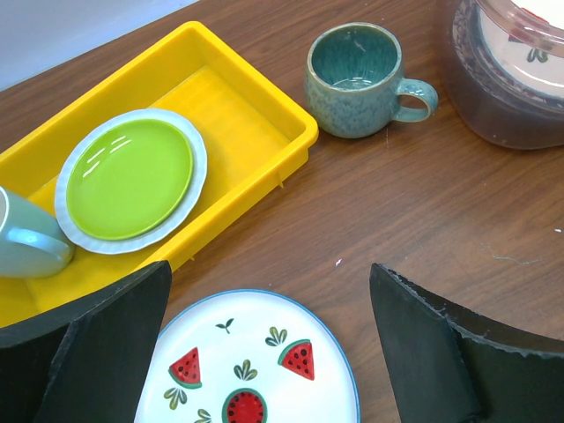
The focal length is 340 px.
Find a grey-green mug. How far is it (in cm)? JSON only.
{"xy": [355, 81], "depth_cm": 41.7}
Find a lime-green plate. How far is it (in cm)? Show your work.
Pixel: (129, 178)
Endpoints: (79, 228), (178, 130)
Span in the image = sqrt((178 - 79)^2 + (228 - 130)^2) = 139 px
Real span ≈ 14.9 cm
Distance from the camera = focal length * real span / span in the image = 340 * 14.9 / 139 = 36.4 cm
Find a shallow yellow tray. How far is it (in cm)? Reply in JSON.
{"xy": [259, 136], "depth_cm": 41.9}
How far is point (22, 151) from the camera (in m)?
0.394
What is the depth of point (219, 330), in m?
0.331
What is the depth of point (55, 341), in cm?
7.4
